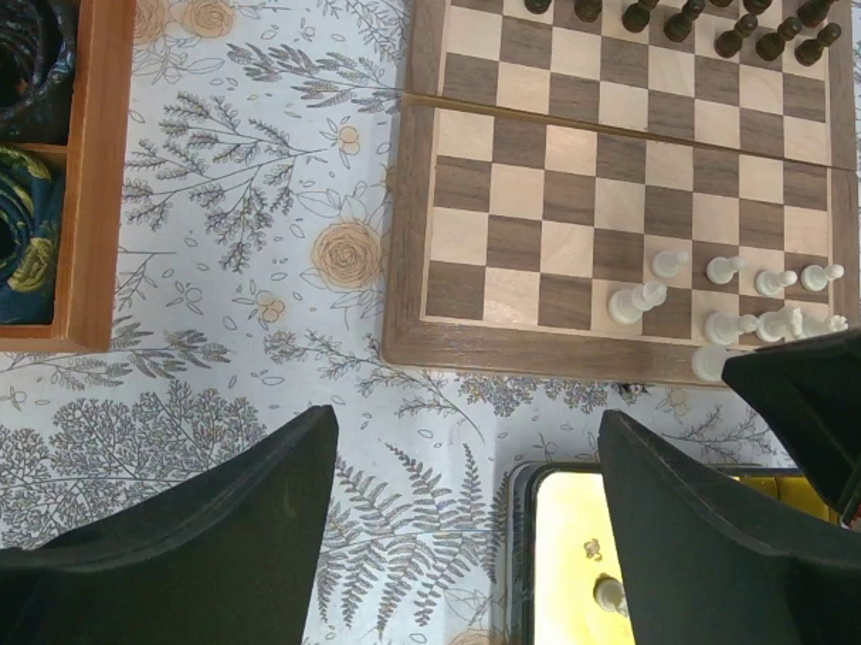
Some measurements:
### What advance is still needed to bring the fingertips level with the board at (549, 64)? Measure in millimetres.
274 millimetres

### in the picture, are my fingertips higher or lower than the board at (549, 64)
lower

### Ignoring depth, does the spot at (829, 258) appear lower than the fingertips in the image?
no

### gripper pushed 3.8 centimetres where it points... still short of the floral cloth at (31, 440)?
yes

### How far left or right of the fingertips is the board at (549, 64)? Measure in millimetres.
right 43 millimetres

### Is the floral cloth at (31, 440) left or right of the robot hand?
left

